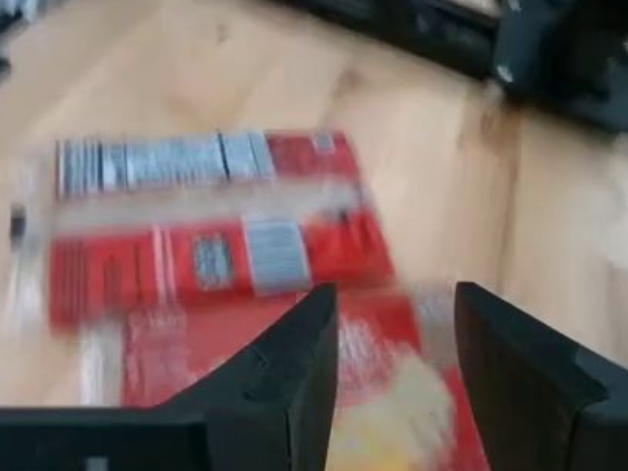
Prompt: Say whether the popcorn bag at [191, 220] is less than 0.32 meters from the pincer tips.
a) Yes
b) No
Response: a) Yes

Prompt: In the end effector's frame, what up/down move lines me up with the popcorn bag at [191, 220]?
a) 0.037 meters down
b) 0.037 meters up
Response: a) 0.037 meters down

